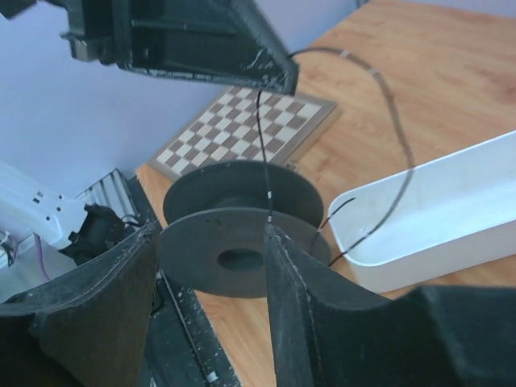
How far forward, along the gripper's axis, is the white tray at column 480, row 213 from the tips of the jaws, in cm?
16.3 cm ahead.
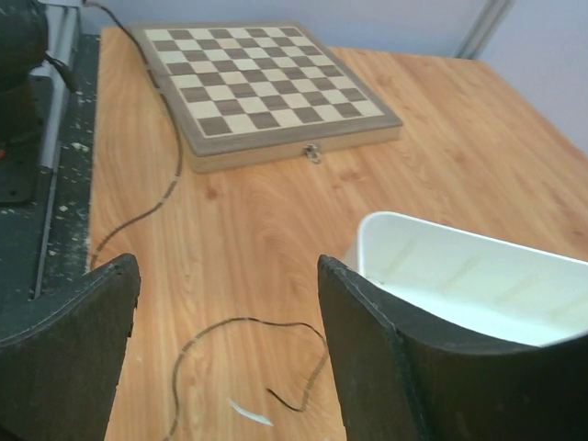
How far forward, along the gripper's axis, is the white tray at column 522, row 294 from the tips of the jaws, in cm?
9.0 cm ahead.
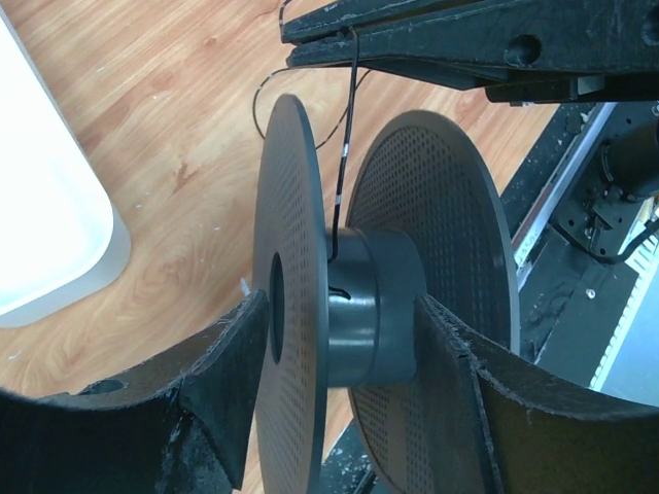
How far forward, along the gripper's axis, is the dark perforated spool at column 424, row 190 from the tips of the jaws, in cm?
6.2 cm ahead.
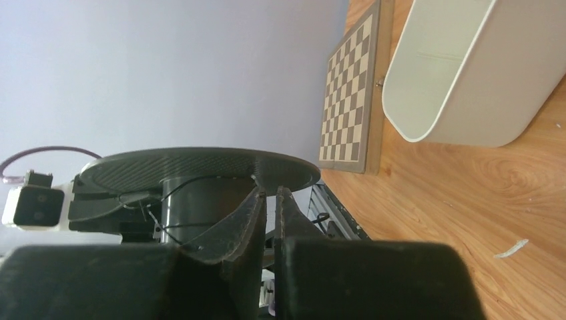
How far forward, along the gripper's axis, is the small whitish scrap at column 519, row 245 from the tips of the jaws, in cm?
0.7 cm ahead.
